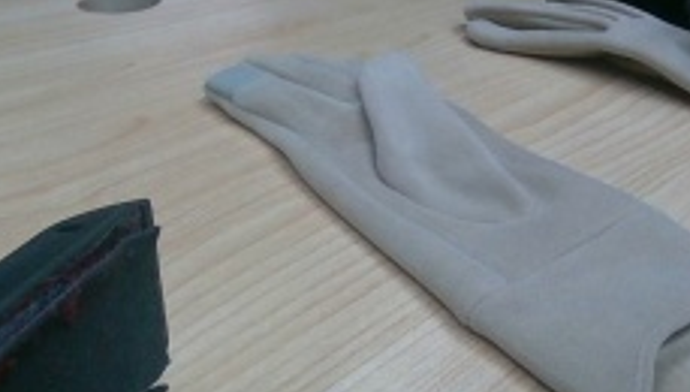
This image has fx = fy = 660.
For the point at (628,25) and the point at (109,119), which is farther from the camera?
the point at (628,25)

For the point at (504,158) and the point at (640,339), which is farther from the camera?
the point at (504,158)

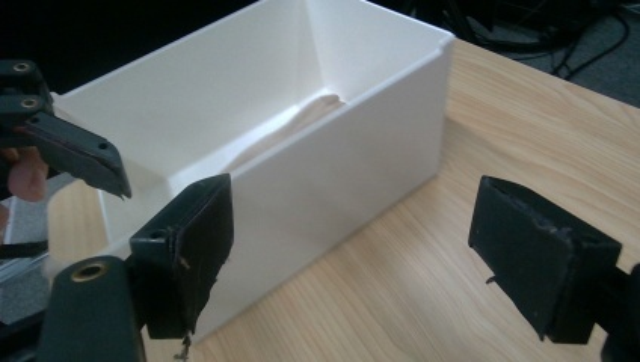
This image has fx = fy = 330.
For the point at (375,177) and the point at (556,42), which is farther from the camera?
the point at (556,42)

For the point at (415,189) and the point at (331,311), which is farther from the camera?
the point at (415,189)

